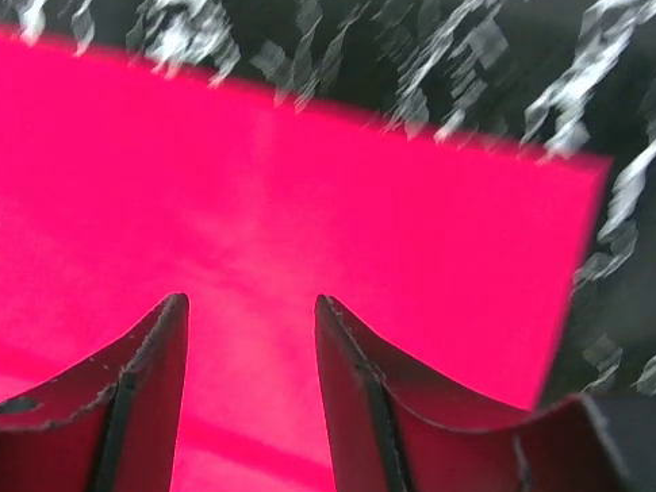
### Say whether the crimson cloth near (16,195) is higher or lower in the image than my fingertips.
Higher.

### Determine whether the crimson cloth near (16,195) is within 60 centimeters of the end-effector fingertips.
Yes.

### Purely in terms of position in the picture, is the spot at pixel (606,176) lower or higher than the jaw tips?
Higher.

